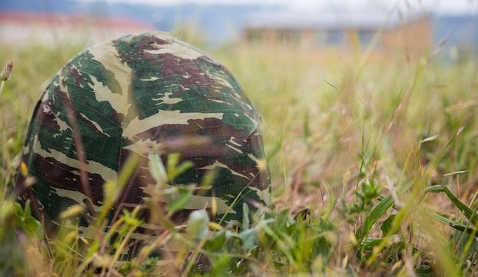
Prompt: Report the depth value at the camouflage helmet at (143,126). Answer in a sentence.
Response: The camera is 68.9 centimetres from the camouflage helmet at (143,126).

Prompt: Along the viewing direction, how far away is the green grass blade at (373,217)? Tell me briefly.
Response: Looks like 67.4 centimetres.

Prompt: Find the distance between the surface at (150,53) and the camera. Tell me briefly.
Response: Looks like 71.4 centimetres.

